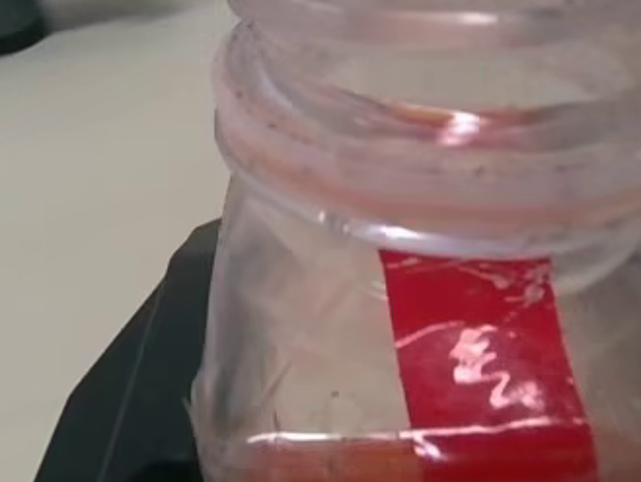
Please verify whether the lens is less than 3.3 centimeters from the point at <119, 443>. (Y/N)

N.

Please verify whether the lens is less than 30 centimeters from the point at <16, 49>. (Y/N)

N.

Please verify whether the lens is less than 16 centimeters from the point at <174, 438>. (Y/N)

Y.

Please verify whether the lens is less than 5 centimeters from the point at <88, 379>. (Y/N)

N.

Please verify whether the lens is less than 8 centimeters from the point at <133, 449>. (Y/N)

Y.

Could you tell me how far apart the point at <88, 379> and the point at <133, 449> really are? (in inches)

0.4 inches.

